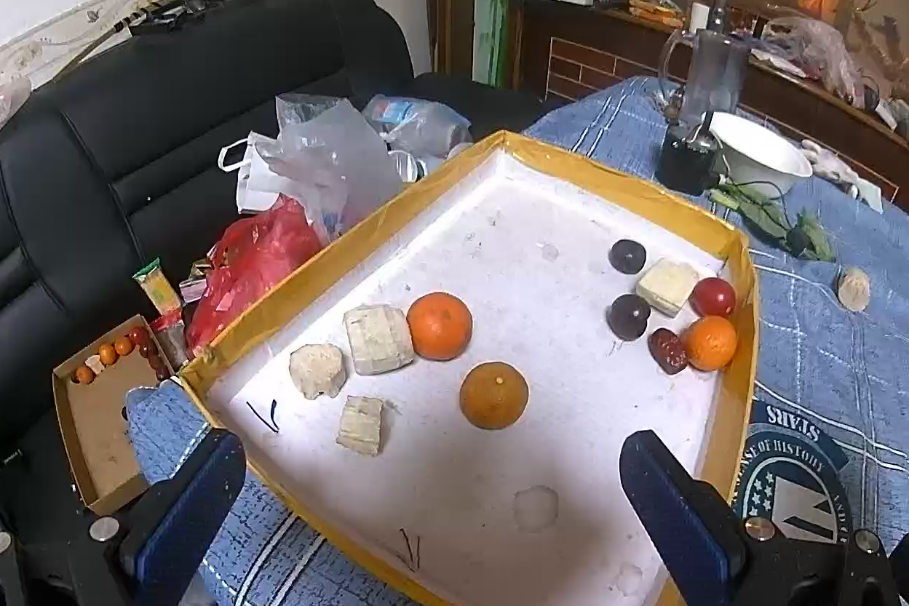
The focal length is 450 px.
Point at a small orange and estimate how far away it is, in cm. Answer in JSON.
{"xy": [439, 320], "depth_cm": 22.3}
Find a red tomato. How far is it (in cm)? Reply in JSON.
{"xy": [714, 297], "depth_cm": 25.9}
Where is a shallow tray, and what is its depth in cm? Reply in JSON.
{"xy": [516, 225], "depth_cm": 32.8}
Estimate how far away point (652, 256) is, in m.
0.314
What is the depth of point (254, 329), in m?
0.205
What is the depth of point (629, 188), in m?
0.326
